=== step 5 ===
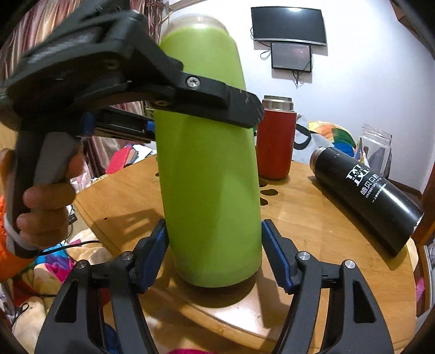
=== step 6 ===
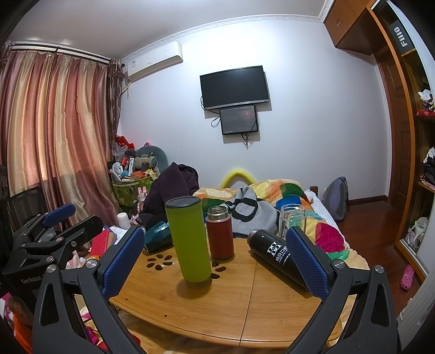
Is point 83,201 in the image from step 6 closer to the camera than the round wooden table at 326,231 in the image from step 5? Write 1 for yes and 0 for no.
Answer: 0
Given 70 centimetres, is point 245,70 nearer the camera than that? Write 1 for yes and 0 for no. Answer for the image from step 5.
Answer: 0
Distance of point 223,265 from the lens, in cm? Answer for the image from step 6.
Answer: 36.3 centimetres
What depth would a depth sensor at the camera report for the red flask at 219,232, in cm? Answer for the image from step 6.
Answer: 37.1 centimetres
